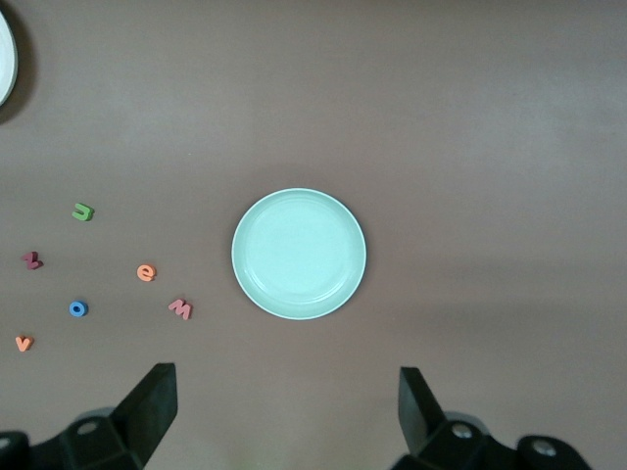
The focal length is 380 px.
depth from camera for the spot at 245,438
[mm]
~642 millimeters

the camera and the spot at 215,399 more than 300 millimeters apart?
Yes

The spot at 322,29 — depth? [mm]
~531 millimeters

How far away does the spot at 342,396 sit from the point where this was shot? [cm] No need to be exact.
~62 centimeters

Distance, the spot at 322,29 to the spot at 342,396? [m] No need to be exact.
~0.56 meters

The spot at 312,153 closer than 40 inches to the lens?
Yes

